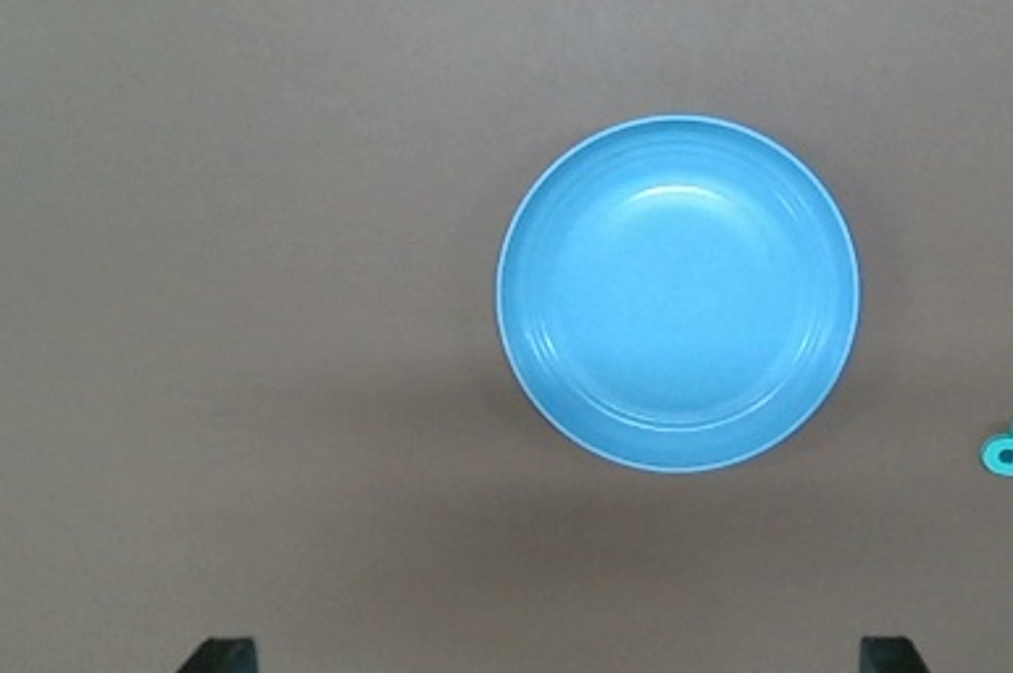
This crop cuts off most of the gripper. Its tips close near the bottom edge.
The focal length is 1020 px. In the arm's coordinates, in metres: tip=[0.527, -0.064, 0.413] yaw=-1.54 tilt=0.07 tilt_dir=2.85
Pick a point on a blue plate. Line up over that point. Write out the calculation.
Blue plate: at (680, 264)
Going straight down, the gripper lands at: (625, 270)
Error right in the image ≈ 0.031 m
Error up in the image ≈ 0.002 m
Image right, in the arm's axes = (cos(yaw), sin(yaw)) = (cos(-1.54), sin(-1.54)) = (0.031, -1.000)
Image up, in the arm's axes = (-sin(yaw), cos(yaw)) = (1.000, 0.031)
Move = error right × image right + error up × image up = 0.031 × (0.031, -1.000) + 0.002 × (1.000, 0.031) = (0.003, -0.031) m
Goal = tip + move = (0.527, -0.064) + (0.003, -0.031) = (0.530, -0.095) m
Distance to move = √(0.003² + (-0.031)²) = 0.031 m
Already lined up (within 0.02 m)? 0.031 ≥ 0.02, so no
